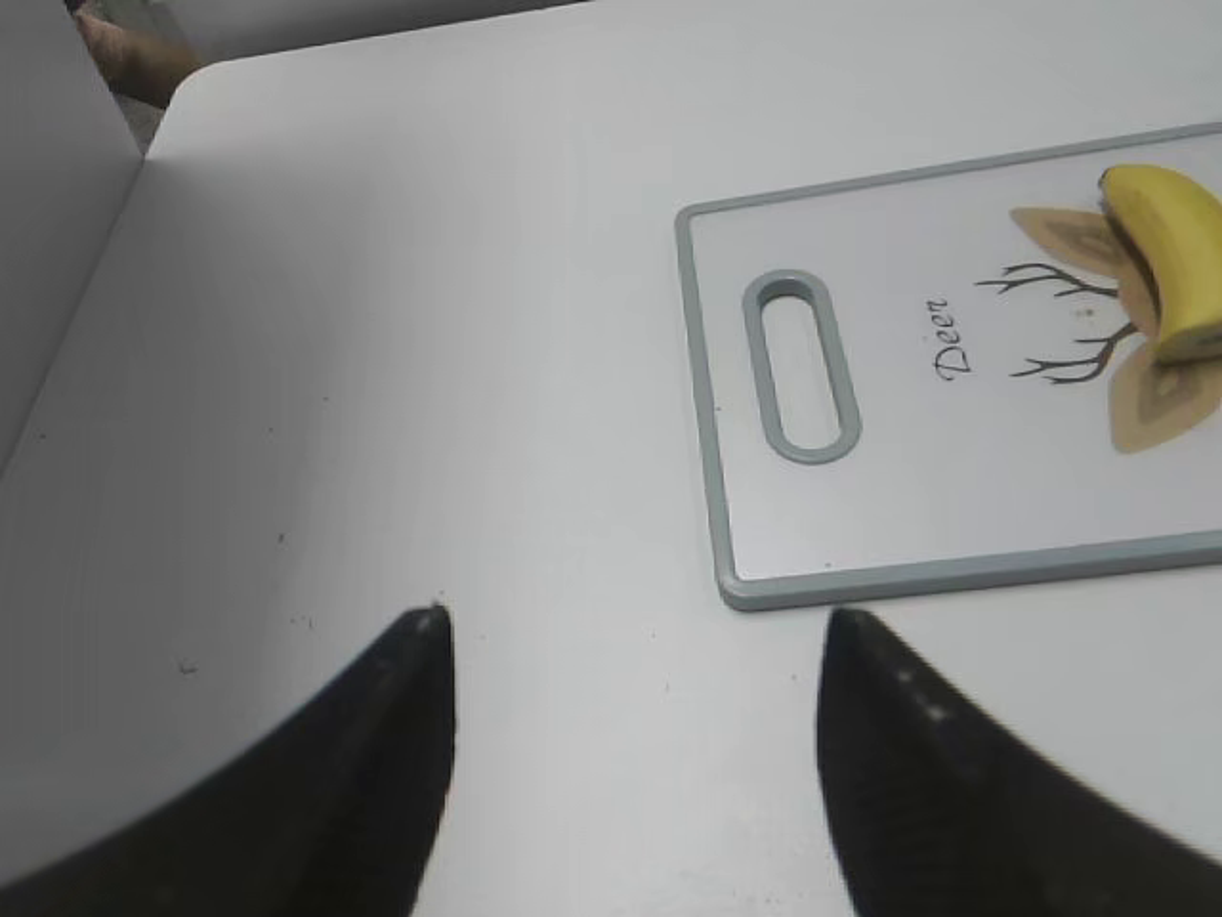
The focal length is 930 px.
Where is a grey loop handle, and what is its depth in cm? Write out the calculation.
Location: (778, 285)
Edges: (755, 376), (844, 358)
Apparent size = sqrt((844 - 755)^2 + (376 - 358)^2) = 91 px
Actual size ≈ 3.9 cm
Depth = focal length * actual size / apparent size = 930 * 3.9 / 91 = 39.9 cm
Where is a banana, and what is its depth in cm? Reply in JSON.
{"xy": [1165, 211], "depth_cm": 39.0}
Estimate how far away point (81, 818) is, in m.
0.339
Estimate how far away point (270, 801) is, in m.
0.076
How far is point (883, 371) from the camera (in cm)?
40.1
